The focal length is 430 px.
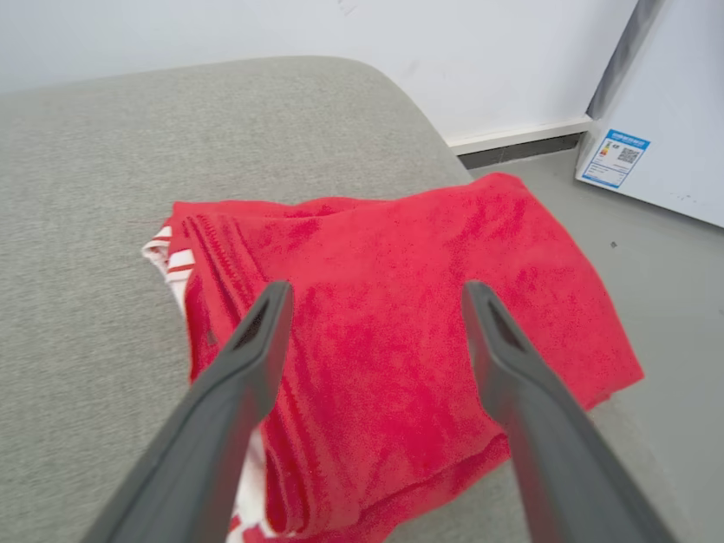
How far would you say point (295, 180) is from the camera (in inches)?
10.90

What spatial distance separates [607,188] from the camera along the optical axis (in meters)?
0.833

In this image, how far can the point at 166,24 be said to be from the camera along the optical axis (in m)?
0.496

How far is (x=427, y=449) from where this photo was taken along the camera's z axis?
15.8 centimetres

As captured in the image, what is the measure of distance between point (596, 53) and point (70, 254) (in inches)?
33.54

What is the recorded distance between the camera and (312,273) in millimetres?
192

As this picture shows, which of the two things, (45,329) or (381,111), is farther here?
(381,111)

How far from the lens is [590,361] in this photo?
0.183 meters

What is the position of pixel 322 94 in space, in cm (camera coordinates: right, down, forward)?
(-3.4, -15.1, 35.7)

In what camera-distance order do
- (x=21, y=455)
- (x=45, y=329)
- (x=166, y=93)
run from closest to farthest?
(x=21, y=455) → (x=45, y=329) → (x=166, y=93)

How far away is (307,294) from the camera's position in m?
0.184

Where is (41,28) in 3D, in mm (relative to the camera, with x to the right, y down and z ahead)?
(-357, -271, 458)

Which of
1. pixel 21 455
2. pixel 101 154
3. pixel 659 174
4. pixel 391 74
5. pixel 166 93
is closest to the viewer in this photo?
pixel 21 455

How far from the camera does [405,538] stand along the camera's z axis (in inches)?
6.30

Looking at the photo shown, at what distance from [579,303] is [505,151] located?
2.319ft

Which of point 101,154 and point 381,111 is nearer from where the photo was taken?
point 101,154

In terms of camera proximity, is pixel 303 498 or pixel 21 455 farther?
pixel 21 455

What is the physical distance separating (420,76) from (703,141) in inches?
19.98

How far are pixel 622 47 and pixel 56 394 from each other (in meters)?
0.936

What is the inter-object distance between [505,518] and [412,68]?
2.055ft

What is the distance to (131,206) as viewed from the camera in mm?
248

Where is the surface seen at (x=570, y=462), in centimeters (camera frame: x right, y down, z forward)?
(3.1, 2.9, 6.2)

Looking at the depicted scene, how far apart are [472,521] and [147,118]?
0.327m
